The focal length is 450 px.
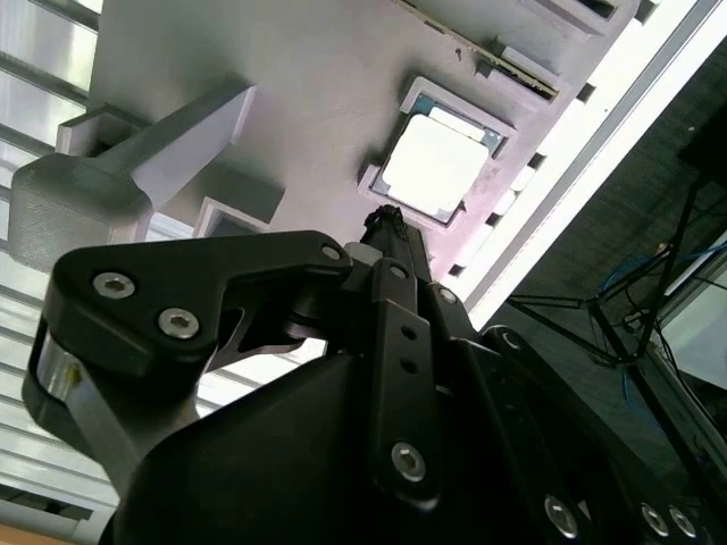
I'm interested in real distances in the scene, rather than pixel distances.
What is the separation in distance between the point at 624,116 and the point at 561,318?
3.842 feet

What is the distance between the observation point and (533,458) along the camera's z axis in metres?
0.076

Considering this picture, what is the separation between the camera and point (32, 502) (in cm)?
79.8

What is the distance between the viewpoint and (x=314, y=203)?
0.255 m

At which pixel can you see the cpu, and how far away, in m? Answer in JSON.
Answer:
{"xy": [437, 165], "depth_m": 0.223}

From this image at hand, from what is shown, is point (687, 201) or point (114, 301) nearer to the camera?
point (114, 301)

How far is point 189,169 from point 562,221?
20.3 cm

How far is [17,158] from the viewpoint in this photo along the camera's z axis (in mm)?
256

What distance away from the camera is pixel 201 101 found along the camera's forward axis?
183 millimetres

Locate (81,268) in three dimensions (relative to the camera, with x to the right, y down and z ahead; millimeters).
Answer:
(-47, 0, 75)

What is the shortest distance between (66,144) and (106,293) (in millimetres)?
171

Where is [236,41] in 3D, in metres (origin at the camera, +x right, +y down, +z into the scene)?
(-0.059, -0.108, 0.212)

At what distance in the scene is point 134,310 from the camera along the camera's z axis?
0.073m

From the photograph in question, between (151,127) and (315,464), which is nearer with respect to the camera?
(315,464)

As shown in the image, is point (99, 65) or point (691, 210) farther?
point (691, 210)

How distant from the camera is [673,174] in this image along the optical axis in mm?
1094

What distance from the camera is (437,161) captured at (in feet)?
0.729

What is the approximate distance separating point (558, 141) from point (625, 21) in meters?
0.059
